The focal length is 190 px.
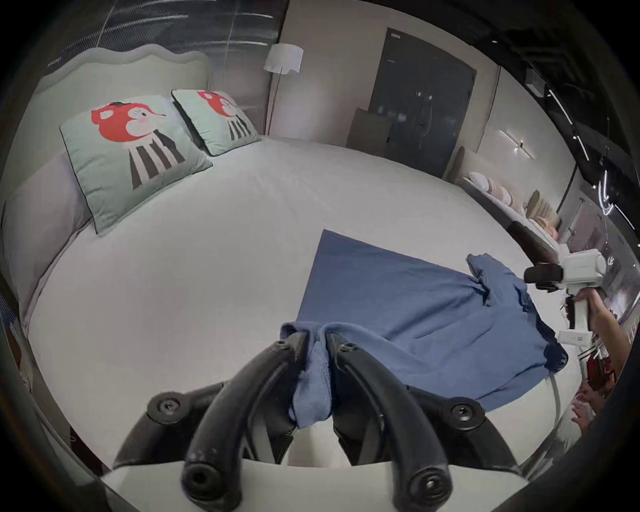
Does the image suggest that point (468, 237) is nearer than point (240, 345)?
No

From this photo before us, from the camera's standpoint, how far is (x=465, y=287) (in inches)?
10.35

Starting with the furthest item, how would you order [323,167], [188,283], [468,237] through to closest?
[323,167], [468,237], [188,283]

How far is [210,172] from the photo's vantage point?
481mm

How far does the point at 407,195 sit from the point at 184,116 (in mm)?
969

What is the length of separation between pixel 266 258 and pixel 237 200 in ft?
0.629

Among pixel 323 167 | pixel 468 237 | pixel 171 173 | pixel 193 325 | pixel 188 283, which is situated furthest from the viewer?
pixel 323 167

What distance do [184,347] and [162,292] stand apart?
3.36 inches

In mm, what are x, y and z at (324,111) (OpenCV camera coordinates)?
(53, -1928, 2055)

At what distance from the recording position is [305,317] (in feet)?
0.667

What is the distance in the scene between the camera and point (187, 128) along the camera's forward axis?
22.26 inches

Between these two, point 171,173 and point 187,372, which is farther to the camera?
point 171,173

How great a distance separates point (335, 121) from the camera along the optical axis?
215.1 centimetres

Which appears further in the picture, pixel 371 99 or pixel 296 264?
pixel 371 99

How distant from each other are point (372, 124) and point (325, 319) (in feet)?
6.352

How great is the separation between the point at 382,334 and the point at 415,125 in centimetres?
299.5

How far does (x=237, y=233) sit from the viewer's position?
0.291 metres

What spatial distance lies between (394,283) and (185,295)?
0.930ft

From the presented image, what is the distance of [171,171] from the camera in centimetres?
36.1

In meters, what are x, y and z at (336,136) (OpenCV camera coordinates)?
(0.215, -1.643, 2.280)

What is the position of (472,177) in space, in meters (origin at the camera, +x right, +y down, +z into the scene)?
(2.250, -1.162, 2.054)

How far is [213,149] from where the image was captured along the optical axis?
1.991 ft

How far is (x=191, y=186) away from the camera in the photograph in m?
0.398
